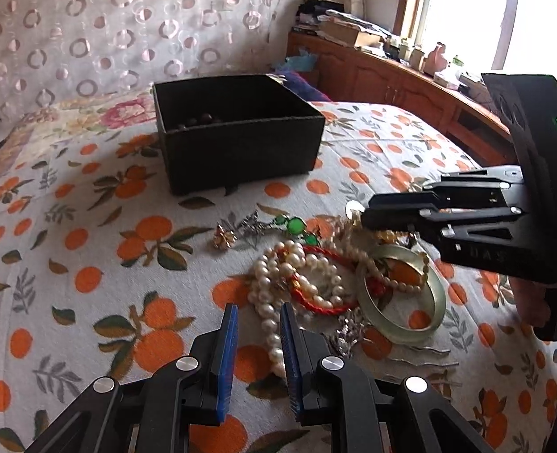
### Does pixel (x=471, y=115) appear deeper in the image than pixel (x=180, y=298)?
yes

### is pixel (x=356, y=206) further away than 11 cm from cam
yes

### Estimate how far from the lens pixel (x=358, y=269) is. [cm] Reply in plain English.
Relative to the camera, pixel (x=358, y=269) sits at a depth of 17.2 cm.

### pixel (x=332, y=27) vs pixel (x=301, y=115), which is further away
Reply in plain English.
Comparing pixel (x=301, y=115) and pixel (x=332, y=27), the more distant object is pixel (x=332, y=27).

